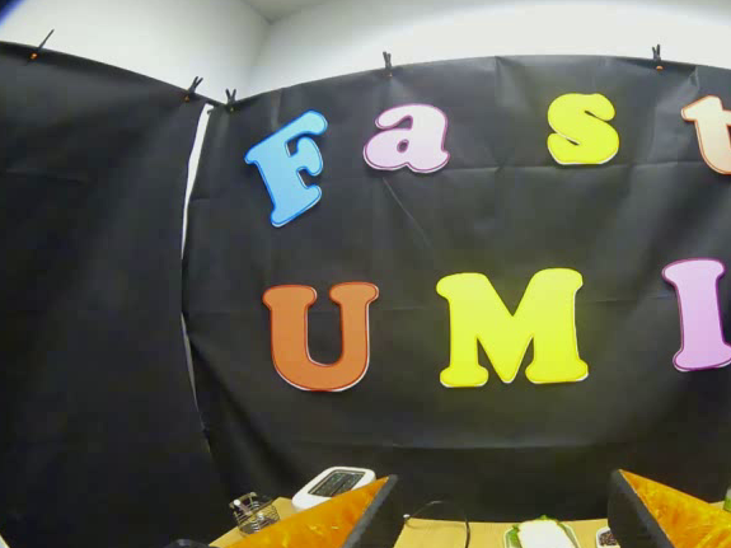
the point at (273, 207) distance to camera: 1.084 m
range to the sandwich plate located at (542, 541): 0.537 m
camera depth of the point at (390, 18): 1.219 m
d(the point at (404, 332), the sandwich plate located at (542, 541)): 0.584 m
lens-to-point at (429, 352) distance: 0.890 m
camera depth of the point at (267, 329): 1.016 m
